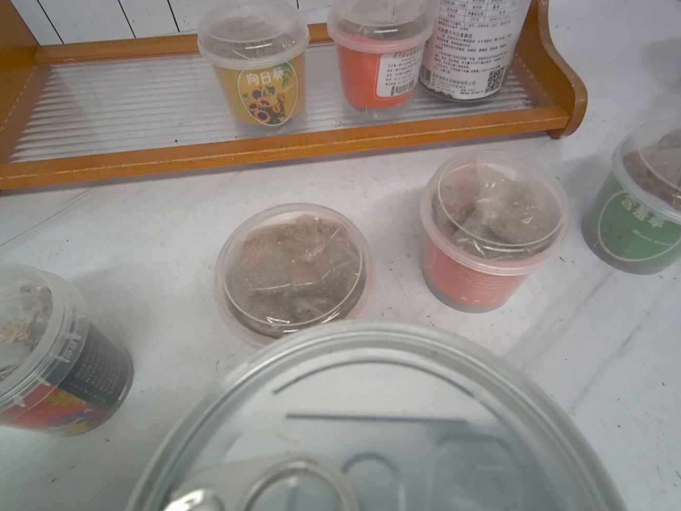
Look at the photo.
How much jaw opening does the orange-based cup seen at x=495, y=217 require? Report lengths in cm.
6.6 cm.
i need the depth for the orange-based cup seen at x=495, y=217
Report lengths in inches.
7.0 in.
